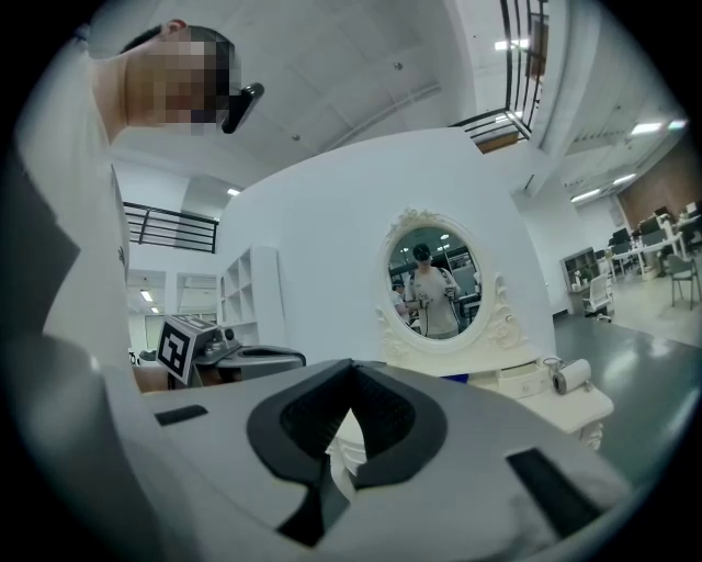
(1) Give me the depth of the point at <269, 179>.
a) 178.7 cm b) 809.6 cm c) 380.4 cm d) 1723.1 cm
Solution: a)
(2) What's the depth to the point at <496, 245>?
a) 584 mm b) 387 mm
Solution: a)
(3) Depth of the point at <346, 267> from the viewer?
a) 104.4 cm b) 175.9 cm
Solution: a)
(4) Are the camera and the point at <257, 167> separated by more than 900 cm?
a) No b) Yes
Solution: a)
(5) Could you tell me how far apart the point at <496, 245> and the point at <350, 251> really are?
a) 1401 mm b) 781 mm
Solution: b)
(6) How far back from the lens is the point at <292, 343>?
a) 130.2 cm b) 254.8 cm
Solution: a)
